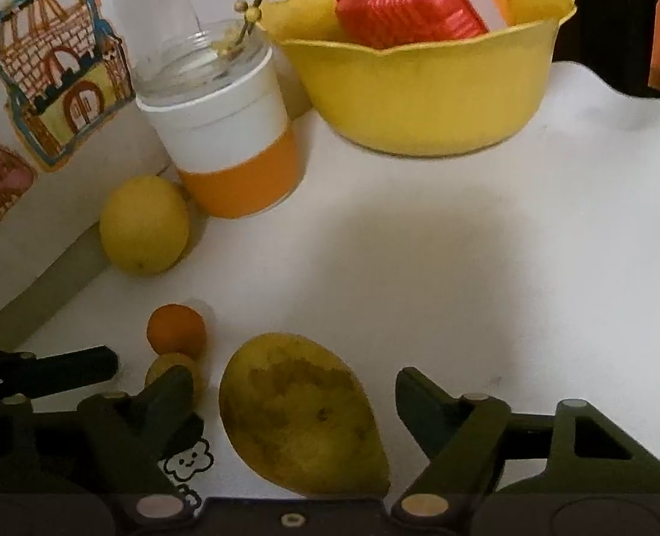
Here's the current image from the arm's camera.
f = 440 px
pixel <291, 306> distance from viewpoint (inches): 9
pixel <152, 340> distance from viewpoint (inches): 8
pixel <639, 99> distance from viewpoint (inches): 11
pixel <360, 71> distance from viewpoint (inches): 9
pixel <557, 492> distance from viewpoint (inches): 2
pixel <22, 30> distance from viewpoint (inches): 7
